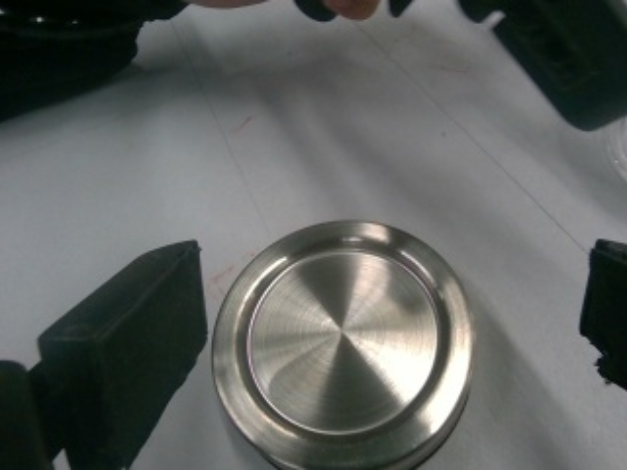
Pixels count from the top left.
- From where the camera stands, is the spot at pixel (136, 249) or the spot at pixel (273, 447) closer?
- the spot at pixel (273, 447)
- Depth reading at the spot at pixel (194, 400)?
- 131 mm
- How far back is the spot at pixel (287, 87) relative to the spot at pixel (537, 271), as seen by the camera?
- 79 mm
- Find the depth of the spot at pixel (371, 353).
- 111 mm
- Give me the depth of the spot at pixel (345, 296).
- 121 mm
